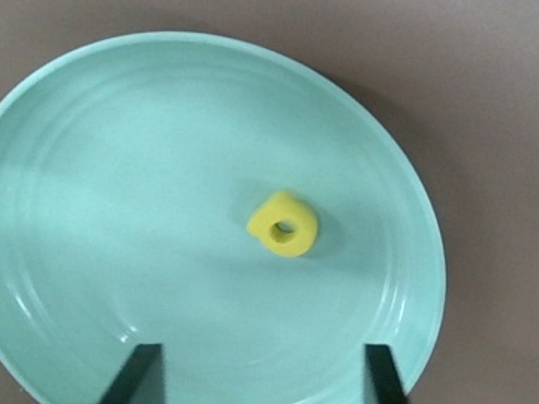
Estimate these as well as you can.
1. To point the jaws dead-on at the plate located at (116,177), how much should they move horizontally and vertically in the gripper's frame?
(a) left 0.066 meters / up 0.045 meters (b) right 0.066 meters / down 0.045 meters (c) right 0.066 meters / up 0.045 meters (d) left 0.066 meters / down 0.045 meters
a
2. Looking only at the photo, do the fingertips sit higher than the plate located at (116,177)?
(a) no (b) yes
a
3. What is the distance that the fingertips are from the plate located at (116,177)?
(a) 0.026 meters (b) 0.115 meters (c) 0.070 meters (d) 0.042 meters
b
